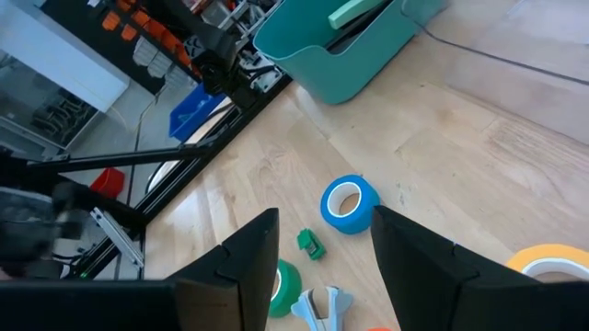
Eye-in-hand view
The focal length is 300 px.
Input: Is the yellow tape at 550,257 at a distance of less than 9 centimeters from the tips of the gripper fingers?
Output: No.
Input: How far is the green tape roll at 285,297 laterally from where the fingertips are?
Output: Left by 2.2 centimeters.
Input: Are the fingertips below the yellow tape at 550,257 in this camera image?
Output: No.
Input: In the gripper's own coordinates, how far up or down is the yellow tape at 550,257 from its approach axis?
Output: Down by 7.0 centimeters.
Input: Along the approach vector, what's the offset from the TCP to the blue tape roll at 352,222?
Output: 17.4 centimeters.
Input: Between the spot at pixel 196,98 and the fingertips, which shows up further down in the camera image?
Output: The fingertips.
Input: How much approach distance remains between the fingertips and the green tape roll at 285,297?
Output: 15.0 centimeters.
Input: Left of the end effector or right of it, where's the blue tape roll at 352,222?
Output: Right.
